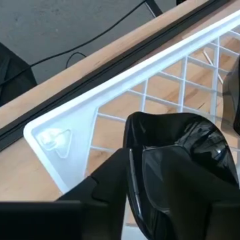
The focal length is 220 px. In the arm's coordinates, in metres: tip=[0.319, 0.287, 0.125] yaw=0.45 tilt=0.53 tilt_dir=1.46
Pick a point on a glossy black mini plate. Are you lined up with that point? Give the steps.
Glossy black mini plate: at (178, 157)
Going straight down, the gripper lands at: (138, 158)
Error right in the picture ≈ 0.008 m
Error up in the picture ≈ 0.003 m
Picture right, in the arm's axes = (cos(yaw), sin(yaw)) = (cos(0.45), sin(0.45)) = (0.900, 0.435)
Picture up, in the arm's axes = (-sin(yaw), cos(yaw)) = (-0.435, 0.900)
Move = error right · picture right + error up · picture up = 0.008 · (0.900, 0.435) + 0.003 · (-0.435, 0.900) = (0.006, 0.006) m
Goal = tip + move = (0.319, 0.287) + (0.006, 0.006) = (0.325, 0.293) m
Length of the move = √(0.006² + 0.006²) = 0.008 m
Lined up (within 0.02 m)? 0.008 < 0.02, so yes
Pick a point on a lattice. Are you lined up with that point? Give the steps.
Lattice: at (178, 80)
Going straight down, the gripper lands at: (138, 158)
Error right in the picture ≈ 0.059 m
Error up in the picture ≈ 0.065 m
Picture right, in the arm's axes = (cos(yaw), sin(yaw)) = (cos(0.45), sin(0.45)) = (0.900, 0.435)
Picture up, in the arm's axes = (-sin(yaw), cos(yaw)) = (-0.435, 0.900)
Move = error right · picture right + error up · picture up = 0.059 · (0.900, 0.435) + 0.065 · (-0.435, 0.900) = (0.025, 0.084) m
Goal = tip + move = (0.319, 0.287) + (0.025, 0.084) = (0.344, 0.371) m
Length of the move = √(0.025² + 0.084²) = 0.088 m
Lined up (within 0.02 m)? 0.088 ≥ 0.02, so no
